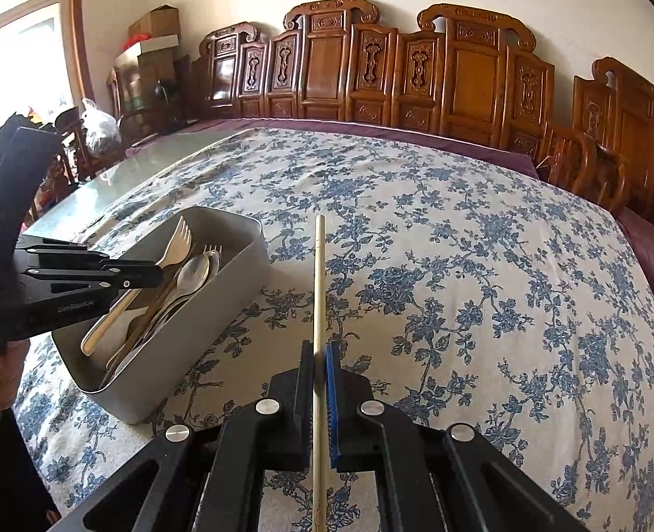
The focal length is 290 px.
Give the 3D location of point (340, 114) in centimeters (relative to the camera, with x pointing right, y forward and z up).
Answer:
(6.9, 124.8, 72.8)

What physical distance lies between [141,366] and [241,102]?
171.8 cm

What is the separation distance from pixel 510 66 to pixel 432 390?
4.231 feet

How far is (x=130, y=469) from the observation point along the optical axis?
0.146 feet

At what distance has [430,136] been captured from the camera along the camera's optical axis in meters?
1.037

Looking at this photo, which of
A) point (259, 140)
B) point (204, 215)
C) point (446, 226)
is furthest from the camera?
point (259, 140)

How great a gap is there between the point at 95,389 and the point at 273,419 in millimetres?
219

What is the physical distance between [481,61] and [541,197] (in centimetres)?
86.9

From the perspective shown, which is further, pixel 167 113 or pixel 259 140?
pixel 167 113

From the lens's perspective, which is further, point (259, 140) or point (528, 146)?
point (528, 146)

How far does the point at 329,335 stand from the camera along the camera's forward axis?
226 mm

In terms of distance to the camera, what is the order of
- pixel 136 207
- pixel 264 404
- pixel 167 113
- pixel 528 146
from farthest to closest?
pixel 167 113, pixel 528 146, pixel 136 207, pixel 264 404

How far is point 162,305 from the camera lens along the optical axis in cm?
23.7

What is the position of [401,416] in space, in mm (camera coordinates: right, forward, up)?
(22, 73, -43)

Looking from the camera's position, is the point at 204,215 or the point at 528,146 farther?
the point at 528,146

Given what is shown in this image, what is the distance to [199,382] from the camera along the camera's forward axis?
0.193 meters

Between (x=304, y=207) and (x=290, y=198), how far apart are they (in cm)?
3.0

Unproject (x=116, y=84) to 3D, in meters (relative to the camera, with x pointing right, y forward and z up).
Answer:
(-1.393, 1.253, 1.252)

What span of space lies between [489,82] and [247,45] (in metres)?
1.313

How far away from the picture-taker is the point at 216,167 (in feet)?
1.705

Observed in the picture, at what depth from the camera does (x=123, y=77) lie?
1.270m

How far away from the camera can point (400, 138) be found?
1002 mm

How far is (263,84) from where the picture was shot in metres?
1.355
